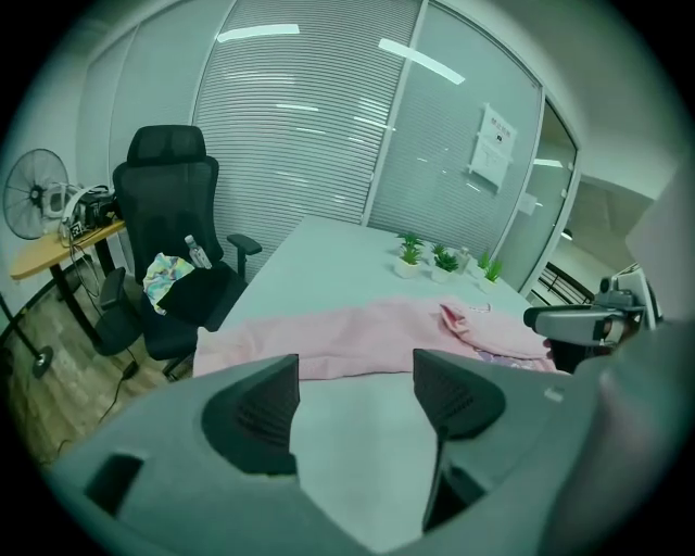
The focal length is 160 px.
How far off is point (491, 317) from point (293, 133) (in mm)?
1069

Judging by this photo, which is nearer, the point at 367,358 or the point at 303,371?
the point at 303,371

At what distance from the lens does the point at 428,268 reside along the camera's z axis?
537 mm

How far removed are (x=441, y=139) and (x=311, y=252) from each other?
94.5 centimetres

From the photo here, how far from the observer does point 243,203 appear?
775mm

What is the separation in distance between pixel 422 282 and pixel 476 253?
3.351 ft

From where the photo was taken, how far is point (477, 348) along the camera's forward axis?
0.244 metres

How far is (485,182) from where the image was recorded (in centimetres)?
81.4

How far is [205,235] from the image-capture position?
0.670 meters

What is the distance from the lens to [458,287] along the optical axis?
469 mm

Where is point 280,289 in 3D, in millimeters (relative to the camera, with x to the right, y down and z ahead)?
(-131, 26, 281)

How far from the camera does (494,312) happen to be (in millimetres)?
366

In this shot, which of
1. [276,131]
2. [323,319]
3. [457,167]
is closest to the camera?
[323,319]

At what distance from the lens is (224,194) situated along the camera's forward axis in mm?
729

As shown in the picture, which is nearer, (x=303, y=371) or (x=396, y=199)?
(x=303, y=371)

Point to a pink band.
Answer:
(348, 338)

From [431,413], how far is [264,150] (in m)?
1.035

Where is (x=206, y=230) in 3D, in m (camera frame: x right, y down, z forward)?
(-0.758, -0.229, 0.670)
